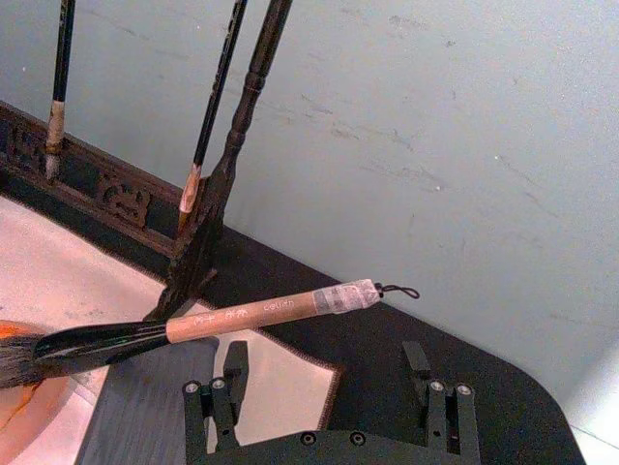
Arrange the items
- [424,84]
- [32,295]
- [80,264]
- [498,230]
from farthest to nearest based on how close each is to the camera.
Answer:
[498,230] → [424,84] → [80,264] → [32,295]

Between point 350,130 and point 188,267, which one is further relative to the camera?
point 350,130

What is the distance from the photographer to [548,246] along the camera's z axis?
1.314ft

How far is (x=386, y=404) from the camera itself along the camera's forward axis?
32.7 centimetres

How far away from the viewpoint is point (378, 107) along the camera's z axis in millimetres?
400

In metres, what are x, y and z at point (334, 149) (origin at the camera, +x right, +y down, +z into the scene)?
(0.030, -0.093, 0.428)

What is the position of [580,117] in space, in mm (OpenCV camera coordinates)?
(257, -108, 354)

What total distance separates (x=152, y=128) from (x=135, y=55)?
85 millimetres

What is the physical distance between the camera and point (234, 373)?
0.477 feet

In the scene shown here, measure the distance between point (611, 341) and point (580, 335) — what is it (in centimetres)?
3.0

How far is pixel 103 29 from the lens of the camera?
0.454 metres

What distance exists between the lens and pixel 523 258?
1.350 ft

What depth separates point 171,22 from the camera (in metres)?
0.429

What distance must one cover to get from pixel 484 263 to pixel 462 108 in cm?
17.1

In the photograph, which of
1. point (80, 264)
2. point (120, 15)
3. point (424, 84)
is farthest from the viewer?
point (120, 15)

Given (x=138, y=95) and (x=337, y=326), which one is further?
(x=138, y=95)

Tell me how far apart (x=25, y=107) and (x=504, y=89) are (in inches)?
23.63

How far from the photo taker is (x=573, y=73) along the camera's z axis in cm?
34.4

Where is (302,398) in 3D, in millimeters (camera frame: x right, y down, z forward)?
(-4, 130, 297)

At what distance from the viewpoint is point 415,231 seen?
1.427 feet

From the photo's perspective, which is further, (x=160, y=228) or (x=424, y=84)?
(x=424, y=84)

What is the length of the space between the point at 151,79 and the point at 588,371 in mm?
618

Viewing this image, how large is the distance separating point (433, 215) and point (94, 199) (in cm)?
33.8
